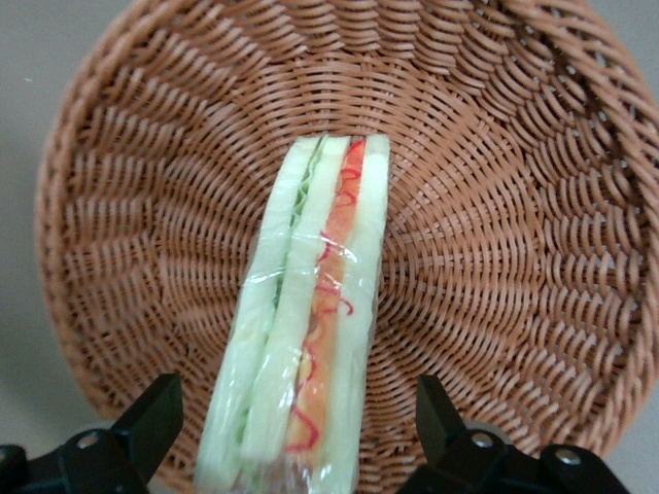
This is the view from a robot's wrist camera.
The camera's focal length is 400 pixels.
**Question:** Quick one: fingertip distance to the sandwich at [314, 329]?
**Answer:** Close to 3.8 centimetres.

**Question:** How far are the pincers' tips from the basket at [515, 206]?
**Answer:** 13.6 centimetres, roughly.

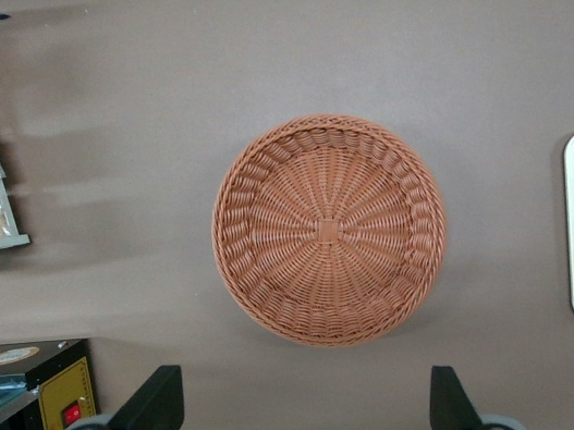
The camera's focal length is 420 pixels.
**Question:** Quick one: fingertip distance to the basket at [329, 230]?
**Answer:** Close to 41.2 centimetres.

